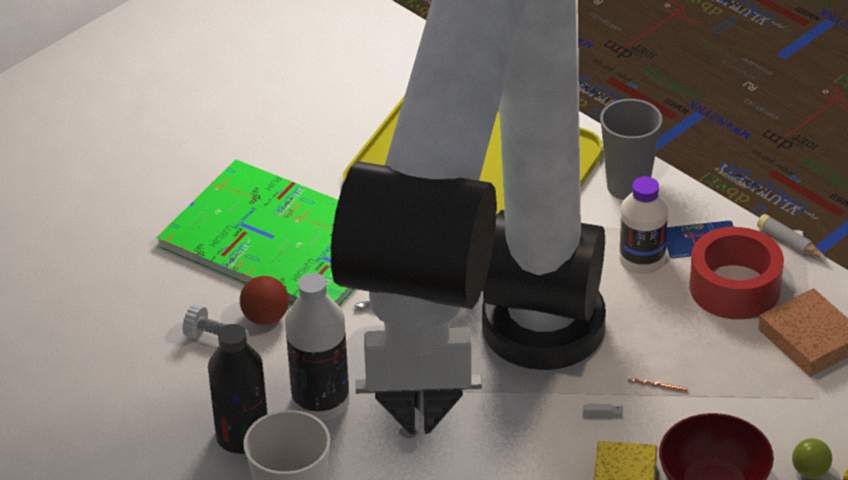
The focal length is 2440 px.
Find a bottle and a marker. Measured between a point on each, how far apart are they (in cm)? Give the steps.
Bottle: pixel (317, 351), depth ≈ 260.5 cm
Marker: pixel (788, 236), depth ≈ 285.8 cm
Gap across the image ≈ 55.4 cm
Depth gap = 285.8 - 260.5 = 25.3 cm
Distance = √(gap across the image² + depth gap²) = √(55.4² + 25.3²) = 60.9 cm
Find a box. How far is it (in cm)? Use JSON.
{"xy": [808, 331], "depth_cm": 272.8}
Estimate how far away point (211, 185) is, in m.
2.95
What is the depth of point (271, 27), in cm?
320.4
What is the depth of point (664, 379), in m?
2.71
